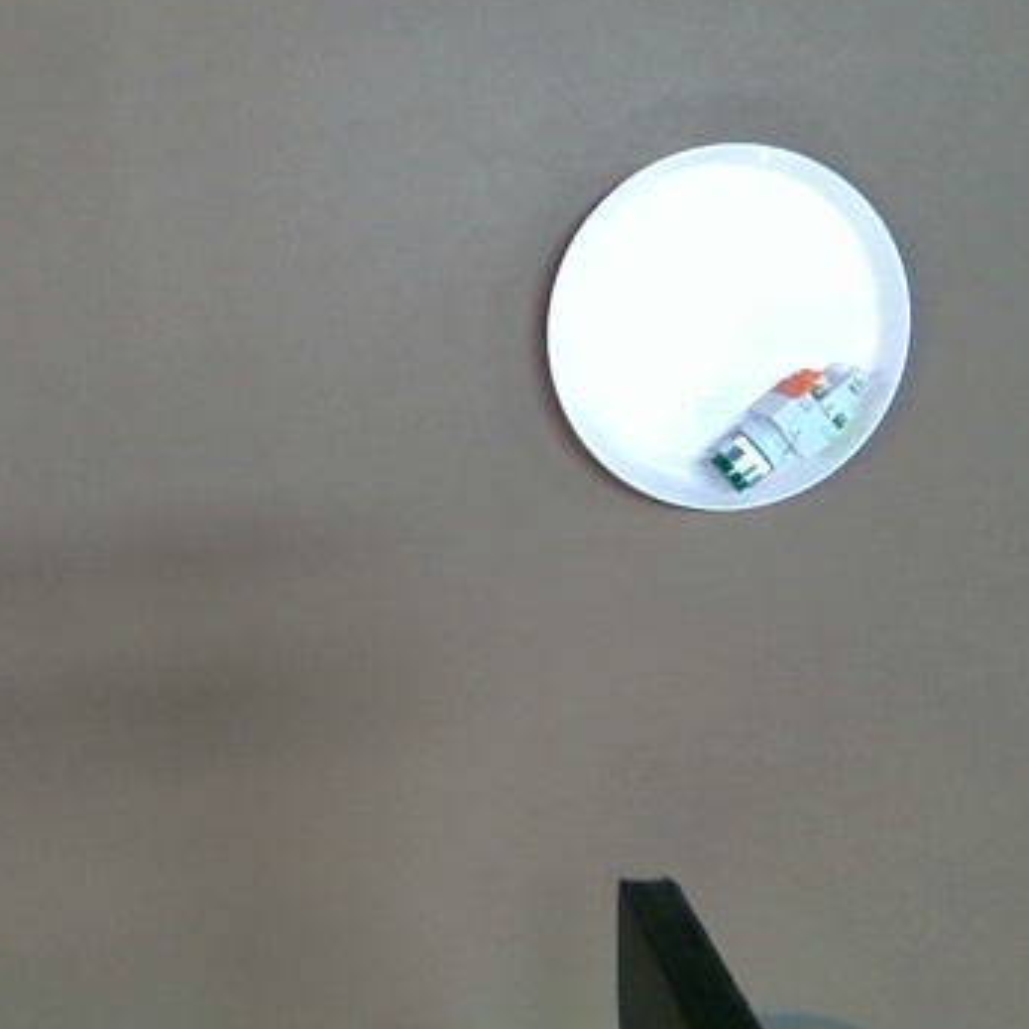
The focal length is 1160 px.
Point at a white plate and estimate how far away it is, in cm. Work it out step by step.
Position in the image: (736, 266)
Edge pixels: (728, 144), (728, 507)
Apparent size = 507 - 144 = 363 px
Real size ≈ 18.3 cm
Distance = focal length × real size / apparent size = 1160 × 18.3 / 363 = 58.5 cm
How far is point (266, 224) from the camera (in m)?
0.592
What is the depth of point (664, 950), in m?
0.128
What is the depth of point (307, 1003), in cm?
66.0
